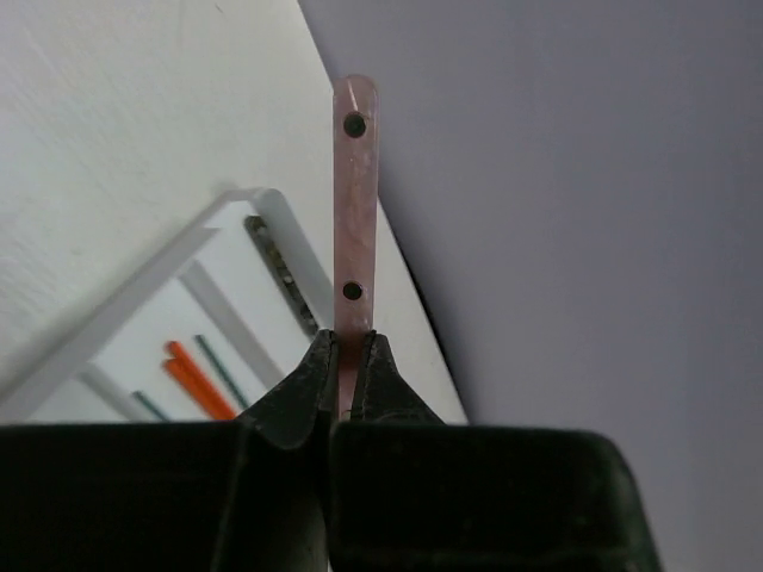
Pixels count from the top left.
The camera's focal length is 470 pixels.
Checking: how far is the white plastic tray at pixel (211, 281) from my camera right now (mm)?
301
